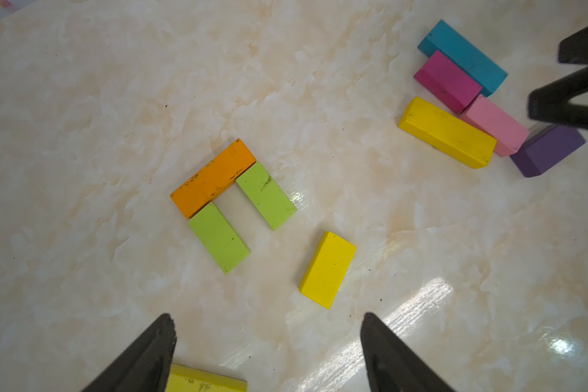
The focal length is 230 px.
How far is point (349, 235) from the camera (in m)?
0.231
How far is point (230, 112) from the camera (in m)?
0.248
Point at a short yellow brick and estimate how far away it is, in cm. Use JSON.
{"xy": [327, 270], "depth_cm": 21.1}
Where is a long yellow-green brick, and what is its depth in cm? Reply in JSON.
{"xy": [205, 387], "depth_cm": 19.8}
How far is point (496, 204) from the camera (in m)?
0.235
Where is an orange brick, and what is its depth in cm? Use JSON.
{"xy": [213, 178], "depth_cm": 22.4}
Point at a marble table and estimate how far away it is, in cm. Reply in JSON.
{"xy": [53, 140], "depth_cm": 24.3}
